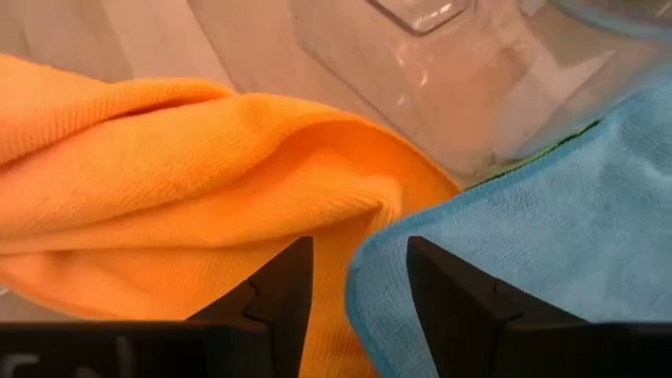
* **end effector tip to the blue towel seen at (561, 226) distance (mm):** 82
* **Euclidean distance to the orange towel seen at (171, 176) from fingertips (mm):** 84
